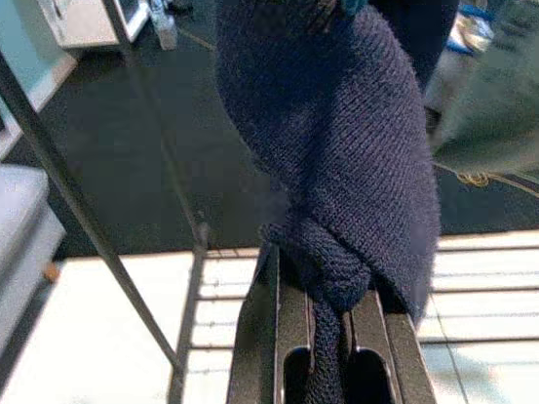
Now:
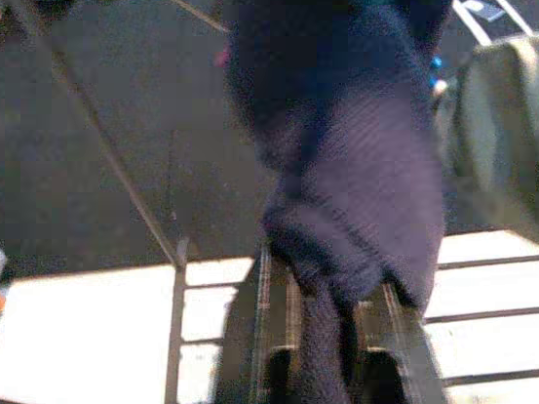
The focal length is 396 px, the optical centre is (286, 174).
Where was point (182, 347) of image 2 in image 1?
[199, 317]
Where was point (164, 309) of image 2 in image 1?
[186, 286]
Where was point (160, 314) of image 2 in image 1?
[182, 290]
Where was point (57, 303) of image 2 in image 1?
[100, 277]
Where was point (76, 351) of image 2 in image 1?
[111, 315]
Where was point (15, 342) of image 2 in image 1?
[64, 304]
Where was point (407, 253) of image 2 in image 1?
on the gripper
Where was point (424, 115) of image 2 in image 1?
on the gripper
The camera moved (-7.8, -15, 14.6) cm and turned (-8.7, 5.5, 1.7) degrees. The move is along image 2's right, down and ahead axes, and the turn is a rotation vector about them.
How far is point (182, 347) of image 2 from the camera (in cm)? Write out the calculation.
Match in image 1: (199, 317)
Lens distortion: small
Corrected for the turn = (199, 317) rotated by (8.7, -5.5, -1.7) degrees = (166, 258)
Shift in y = 258 - 347 = -89 px
Pixels from centre = 258 - 174 = 84 px
Depth = (focal length × move down - pixels from centre × move ahead) / shift = (396 × (-15) - 84 × 14.6) / (-89) = (-5940 - 1226.4) / (-89) = -7166.4 / (-89) = 80.5 cm
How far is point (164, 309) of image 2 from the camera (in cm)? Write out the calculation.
Match in image 1: (186, 286)
Lens distortion: small
Corrected for the turn = (186, 286) rotated by (8.7, -5.5, -1.7) degrees = (151, 229)
Shift in y = 229 - 309 = -80 px
Pixels from centre = 229 - 174 = 55 px
Depth = (focal length × move down - pixels from centre × move ahead) / shift = (396 × (-15) - 55 × 14.6) / (-80) = (-5940 - 803) / (-80) = -6743 / (-80) = 84.3 cm
